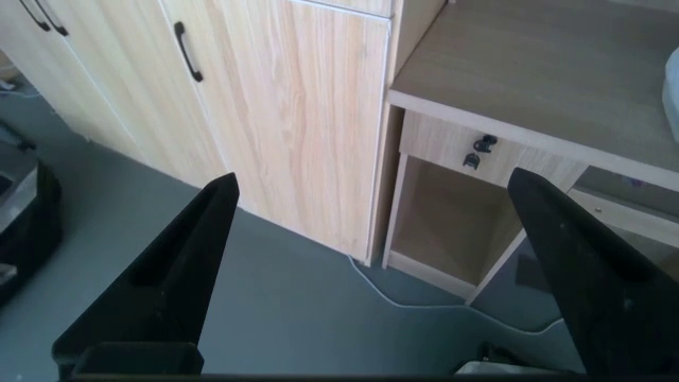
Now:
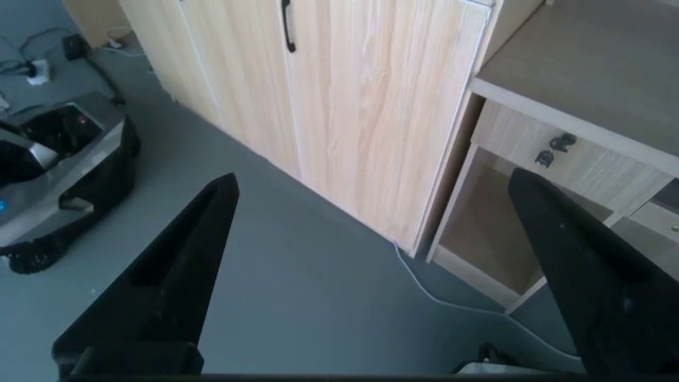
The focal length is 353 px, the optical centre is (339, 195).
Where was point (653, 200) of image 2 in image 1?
[575, 186]
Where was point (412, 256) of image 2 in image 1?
[367, 265]
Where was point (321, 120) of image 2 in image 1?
[247, 146]
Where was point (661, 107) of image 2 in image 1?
[568, 97]
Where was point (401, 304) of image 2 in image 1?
[364, 316]
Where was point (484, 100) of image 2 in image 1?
[403, 110]
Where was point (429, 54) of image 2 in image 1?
[339, 71]
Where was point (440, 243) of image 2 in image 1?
[392, 249]
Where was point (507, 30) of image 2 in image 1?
[414, 36]
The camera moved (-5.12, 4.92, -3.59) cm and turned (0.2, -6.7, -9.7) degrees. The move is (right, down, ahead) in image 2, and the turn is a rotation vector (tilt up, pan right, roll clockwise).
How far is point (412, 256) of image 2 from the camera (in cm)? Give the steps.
Match in image 1: (367, 265)
Lens distortion: small
With the camera's turn undone = (367, 265) rotated by (-0.2, 6.7, 9.7) degrees = (396, 275)
Disparity in y = 275 - 256 = 19 px
Pixels from centre = 275 - 195 = 80 px
Depth = (focal length · move down - pixels from centre · move ahead) / disparity = (353 · 4.92 - 80 · (-3.59)) / 19 = (1736.76 - (-287.2)) / 19 = 2023.96 / 19 = 106.5 cm
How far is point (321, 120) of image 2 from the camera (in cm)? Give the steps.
Match in image 1: (247, 146)
Lens distortion: small
With the camera's turn undone = (247, 146) rotated by (-0.2, 6.7, 9.7) degrees = (299, 137)
Disparity in x = 299 - 321 = -22 px
Pixels from centre = 299 - 339 = -40 px
Depth = (focal length · move right - pixels from centre · move ahead) / disparity = (353 · (-5.12) - (-40) · (-3.59)) / (-22) = (-1807.36 - 143.6) / (-22) = -1950.96 / (-22) = 88.7 cm
